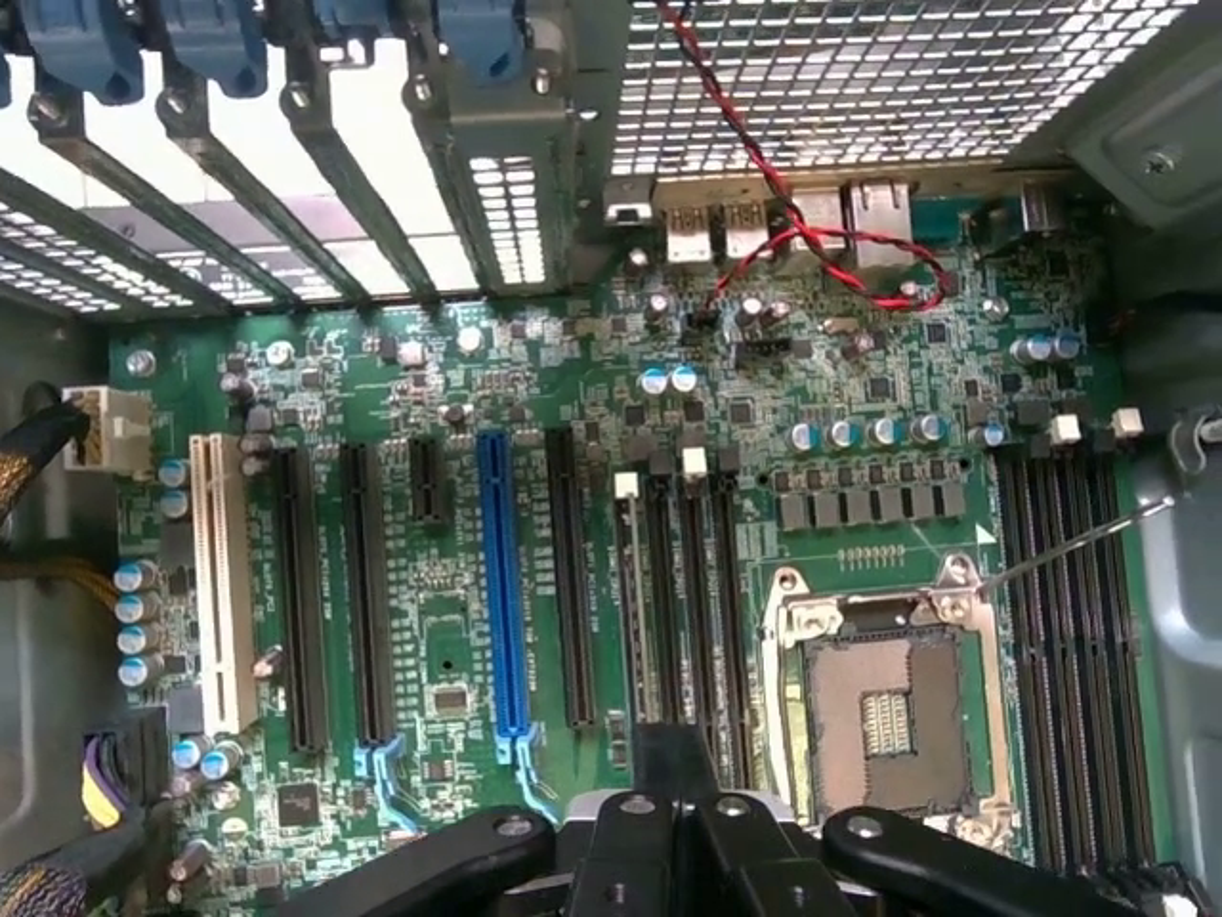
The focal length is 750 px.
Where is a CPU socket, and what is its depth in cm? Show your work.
Location: (883, 717)
Edge pixels: (766, 718), (1004, 700)
Size in pixels = sqrt((1004 - 766)^2 + (718 - 700)^2) = 239 px
Real size ≈ 7.8 cm
Depth = focal length * real size / size in pixels = 750 * 7.8 / 239 = 24.5 cm
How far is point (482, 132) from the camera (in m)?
0.13
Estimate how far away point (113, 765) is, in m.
0.20
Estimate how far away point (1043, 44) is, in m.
0.16
